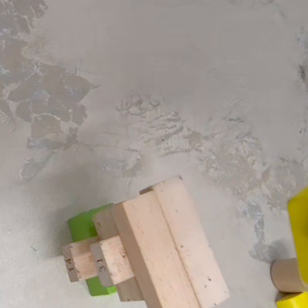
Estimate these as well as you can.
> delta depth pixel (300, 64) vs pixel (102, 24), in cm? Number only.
16.7
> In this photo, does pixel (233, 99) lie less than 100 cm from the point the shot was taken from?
yes
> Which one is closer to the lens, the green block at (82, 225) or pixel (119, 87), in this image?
green block at (82, 225)
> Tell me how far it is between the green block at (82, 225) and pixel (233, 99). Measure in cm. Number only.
24.9
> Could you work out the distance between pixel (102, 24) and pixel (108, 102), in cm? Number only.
8.1
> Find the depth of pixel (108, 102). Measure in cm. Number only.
38.7
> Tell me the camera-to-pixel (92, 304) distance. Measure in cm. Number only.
31.1
